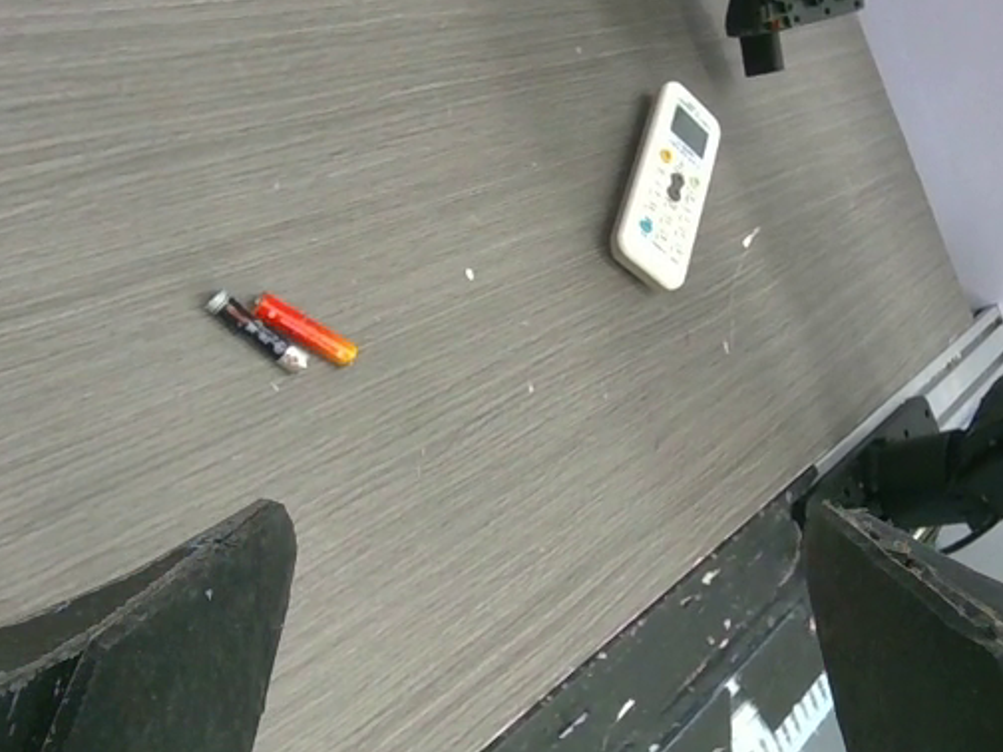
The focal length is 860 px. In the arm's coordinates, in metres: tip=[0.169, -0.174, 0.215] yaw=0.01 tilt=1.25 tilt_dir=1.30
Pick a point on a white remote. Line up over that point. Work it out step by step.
White remote: at (653, 235)
Where the gripper would land: (192, 590)
Gap right in the picture ≈ 0.211 m
Gap up in the picture ≈ 0.200 m
Picture right, in the arm's axes = (cos(yaw), sin(yaw)) = (cos(0.01), sin(0.01)) = (1.000, 0.010)
Picture up, in the arm's axes = (-sin(yaw), cos(yaw)) = (-0.010, 1.000)
Move = gap right · picture right + gap up · picture up = 0.211 · (1.000, 0.010) + 0.200 · (-0.010, 1.000) = (0.209, 0.202) m
Target = tip + move = (0.169, -0.174) + (0.209, 0.202) = (0.378, 0.028) m
Length of the move = √(0.209² + 0.202²) = 0.291 m
Lined up to begin with (within 0.02 m)? 0.291 ≥ 0.02, so no
